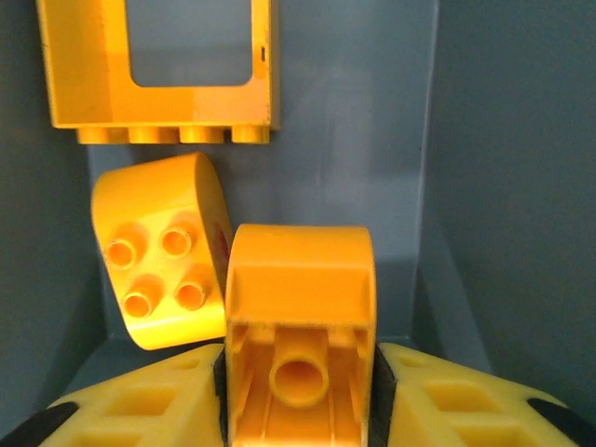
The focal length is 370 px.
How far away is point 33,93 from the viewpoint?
4.23 inches

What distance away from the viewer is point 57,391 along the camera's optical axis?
12.0 cm

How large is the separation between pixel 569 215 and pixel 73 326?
0.15 metres

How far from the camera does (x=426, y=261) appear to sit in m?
0.14

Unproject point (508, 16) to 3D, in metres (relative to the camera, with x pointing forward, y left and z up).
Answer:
(0.091, -0.054, 0.052)

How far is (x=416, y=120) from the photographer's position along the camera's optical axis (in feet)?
0.45

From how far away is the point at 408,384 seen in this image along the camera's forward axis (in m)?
0.07

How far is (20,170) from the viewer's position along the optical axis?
0.333 ft

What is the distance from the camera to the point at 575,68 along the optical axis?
0.233 feet

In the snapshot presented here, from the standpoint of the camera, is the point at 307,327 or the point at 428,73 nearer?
the point at 307,327

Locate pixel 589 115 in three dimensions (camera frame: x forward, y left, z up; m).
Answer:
(0.068, -0.055, 0.020)

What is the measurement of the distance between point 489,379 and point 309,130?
100 millimetres

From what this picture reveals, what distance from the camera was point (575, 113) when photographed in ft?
0.23

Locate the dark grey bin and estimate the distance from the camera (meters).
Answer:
(503, 186), 0.093 meters

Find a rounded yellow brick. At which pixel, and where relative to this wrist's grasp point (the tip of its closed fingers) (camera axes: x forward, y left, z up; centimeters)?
[158, 251], offset (1.4, 4.1, 2.7)

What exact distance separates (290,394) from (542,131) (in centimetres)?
8.1

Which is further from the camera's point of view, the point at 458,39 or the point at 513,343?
the point at 458,39

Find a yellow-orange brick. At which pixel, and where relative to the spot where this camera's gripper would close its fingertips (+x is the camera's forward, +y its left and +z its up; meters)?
(300, 308), offset (-0.013, 0.000, 0.017)

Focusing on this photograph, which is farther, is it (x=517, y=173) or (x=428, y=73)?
(x=428, y=73)

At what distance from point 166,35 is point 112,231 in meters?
0.07
